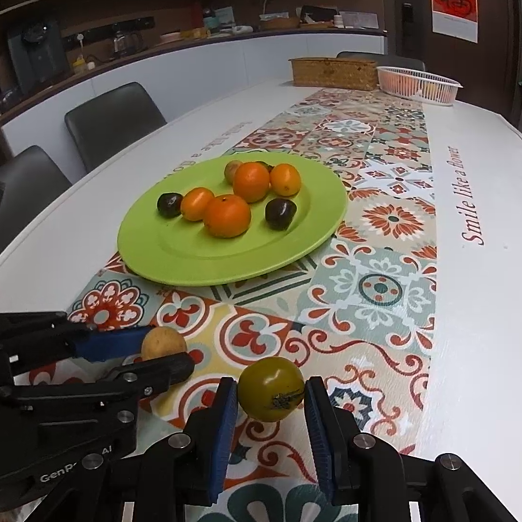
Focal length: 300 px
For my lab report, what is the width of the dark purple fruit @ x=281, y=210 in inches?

About 1.0 inches.

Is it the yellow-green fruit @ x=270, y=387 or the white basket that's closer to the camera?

The yellow-green fruit.

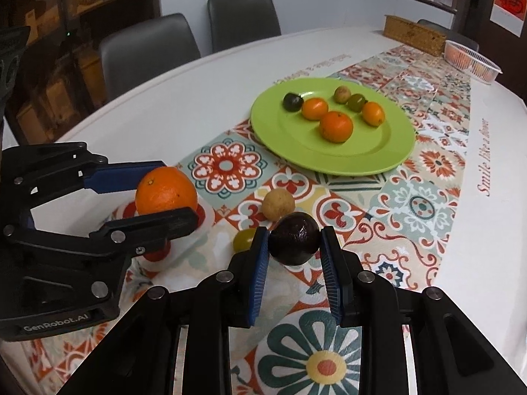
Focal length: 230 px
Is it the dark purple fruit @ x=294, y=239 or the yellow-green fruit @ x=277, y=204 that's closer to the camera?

The dark purple fruit.

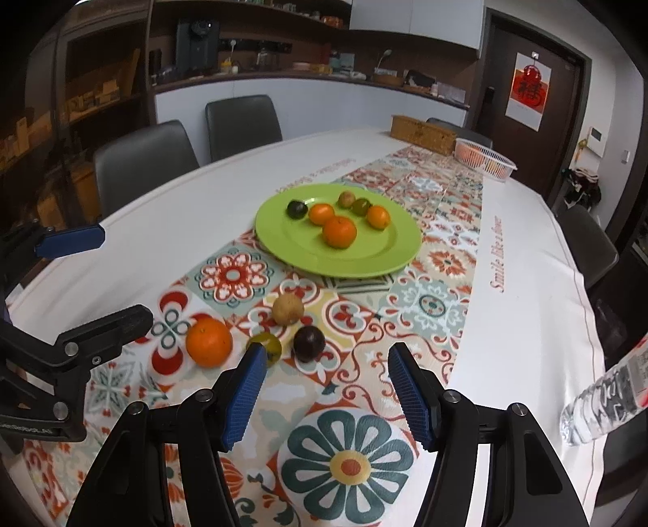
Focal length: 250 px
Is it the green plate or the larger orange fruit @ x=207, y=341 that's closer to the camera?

The larger orange fruit.

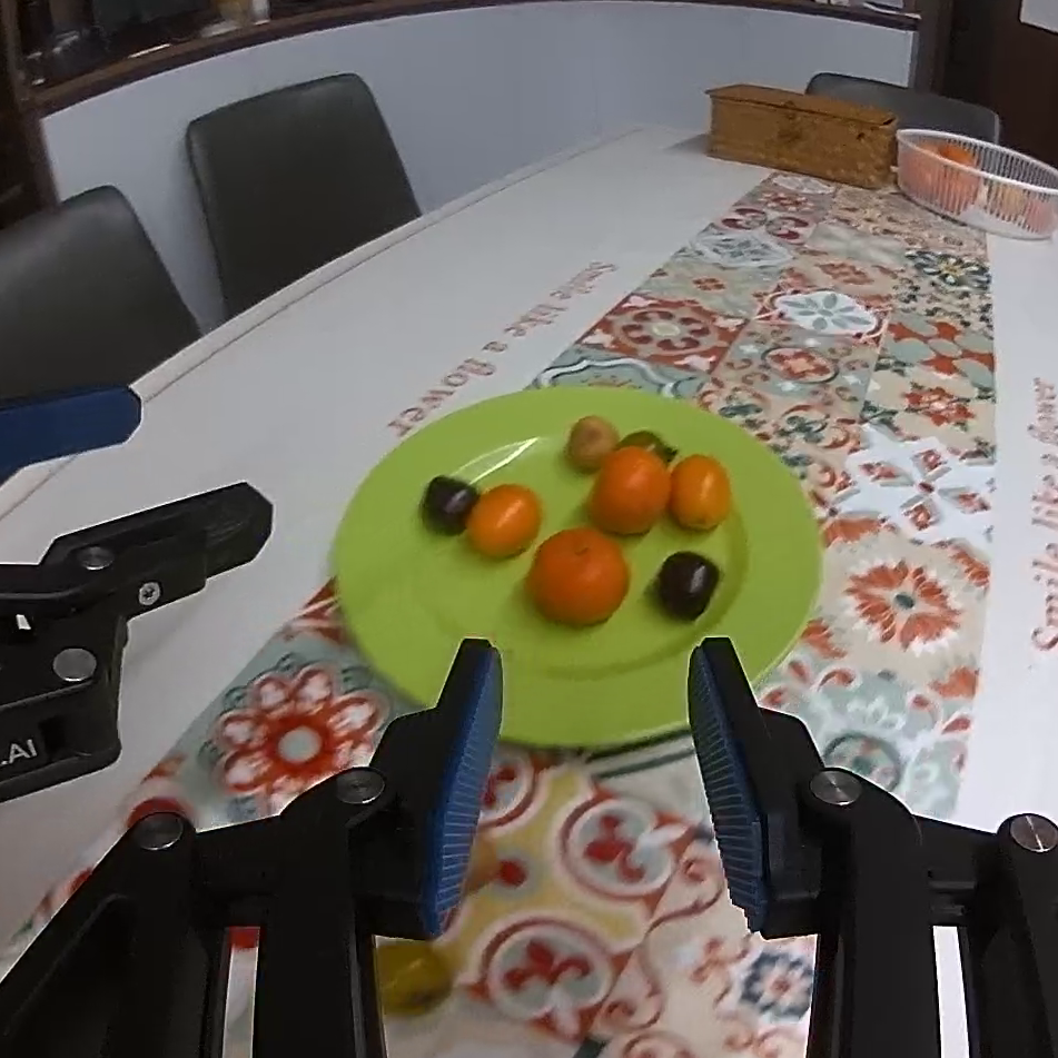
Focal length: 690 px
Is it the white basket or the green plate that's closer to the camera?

The green plate.

